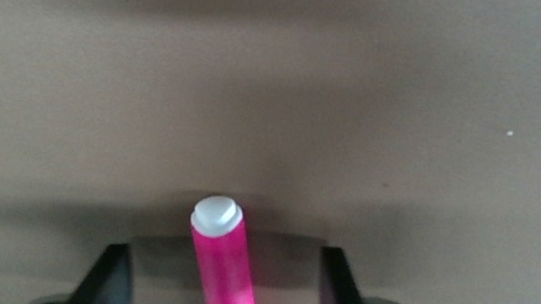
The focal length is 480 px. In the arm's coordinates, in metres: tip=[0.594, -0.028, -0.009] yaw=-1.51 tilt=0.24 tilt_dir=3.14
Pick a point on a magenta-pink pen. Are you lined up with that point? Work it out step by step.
Magenta-pink pen: at (229, 292)
Going straight down, the gripper lands at: (228, 268)
Gap right in the picture ≈ 0.001 m
Gap up in the picture ≈ 0.006 m, ignoring height (the point only appears below the landing spot because of the viewpoint)
Picture right, in the arm's axes = (cos(yaw), sin(yaw)) = (cos(-1.51), sin(-1.51)) = (0.061, -0.998)
Picture up, in the arm's axes = (-sin(yaw), cos(yaw)) = (0.998, 0.061)
Move = gap right × picture right + gap up × picture up = 0.001 × (0.061, -0.998) + 0.006 × (0.998, 0.061) = (0.006, -0.001) m
Goal = tip + move = (0.594, -0.028) + (0.006, -0.001) = (0.600, -0.029) m
Distance to move = √(0.006² + (-0.001)²) = 0.006 m
Lined up (within 0.02 m)? 0.006 < 0.02, so yes
